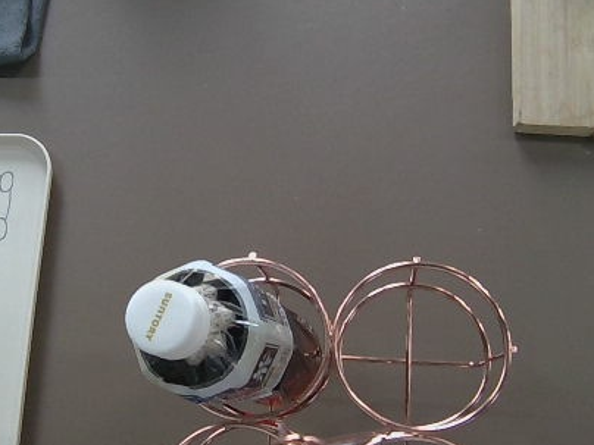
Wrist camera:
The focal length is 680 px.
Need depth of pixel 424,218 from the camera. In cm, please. 55.1
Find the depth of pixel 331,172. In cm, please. 56.4
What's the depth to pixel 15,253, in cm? 53.8
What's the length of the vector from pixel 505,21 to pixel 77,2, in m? 0.373
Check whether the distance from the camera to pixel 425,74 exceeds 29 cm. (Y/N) Y
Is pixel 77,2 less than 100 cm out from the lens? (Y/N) Y
